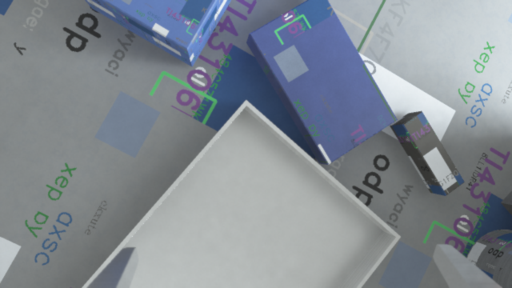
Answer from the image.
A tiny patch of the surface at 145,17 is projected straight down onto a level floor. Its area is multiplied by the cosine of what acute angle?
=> 0 deg
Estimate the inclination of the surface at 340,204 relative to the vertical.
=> 90 deg
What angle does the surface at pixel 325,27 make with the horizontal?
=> 0 deg
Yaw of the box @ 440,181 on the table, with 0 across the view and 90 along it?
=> 57 deg
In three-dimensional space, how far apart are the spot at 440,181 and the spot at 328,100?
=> 111 mm
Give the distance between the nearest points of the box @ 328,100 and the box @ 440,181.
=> 6 mm
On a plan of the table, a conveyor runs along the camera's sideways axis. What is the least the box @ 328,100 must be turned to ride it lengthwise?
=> 58 deg
